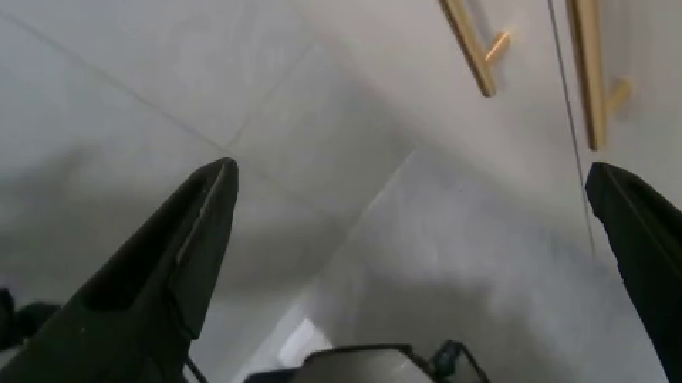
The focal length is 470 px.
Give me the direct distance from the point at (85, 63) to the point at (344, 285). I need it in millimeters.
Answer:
Around 692 mm, point to point.
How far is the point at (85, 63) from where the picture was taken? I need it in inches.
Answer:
Somewhere near 23.8 in.
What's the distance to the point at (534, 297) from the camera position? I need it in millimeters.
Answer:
Roughly 814 mm from the viewpoint.
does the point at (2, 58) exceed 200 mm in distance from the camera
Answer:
yes
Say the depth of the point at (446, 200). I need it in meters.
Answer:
The point at (446, 200) sits about 0.971 m away.
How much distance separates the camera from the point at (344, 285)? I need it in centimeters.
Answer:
Estimated at 108.3 cm.
